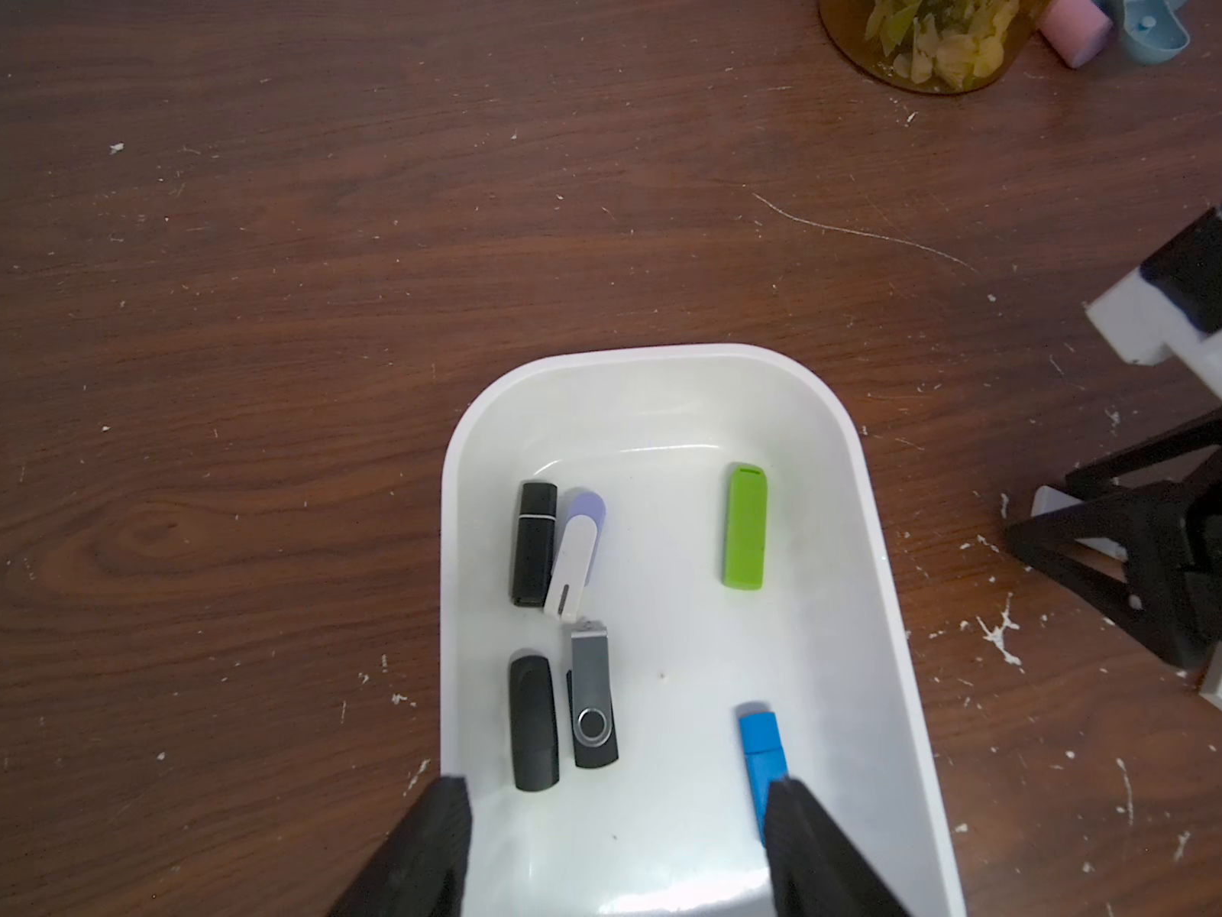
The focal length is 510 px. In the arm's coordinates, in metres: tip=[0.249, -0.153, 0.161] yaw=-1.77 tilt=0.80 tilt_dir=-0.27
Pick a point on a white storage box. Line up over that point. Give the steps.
White storage box: pixel (664, 412)
Going straight down, the gripper lands at: (599, 717)
Offset right in the picture ≈ 0.030 m
Offset up in the picture ≈ 0.130 m
Picture right, in the arm's axes = (cos(yaw), sin(yaw)) = (cos(-1.77), sin(-1.77)) = (-0.198, -0.980)
Picture up, in the arm's axes = (-sin(yaw), cos(yaw)) = (0.980, -0.198)
Move = offset right × picture right + offset up × picture up = 0.030 × (-0.198, -0.980) + 0.130 × (0.980, -0.198) = (0.121, -0.055) m
Target = tip + move = (0.249, -0.153) + (0.121, -0.055) = (0.370, -0.208) m
Distance to move = √(0.121² + (-0.055)²) = 0.133 m
Lined up before the move (within 0.02 m)? 0.133 ≥ 0.02, so no
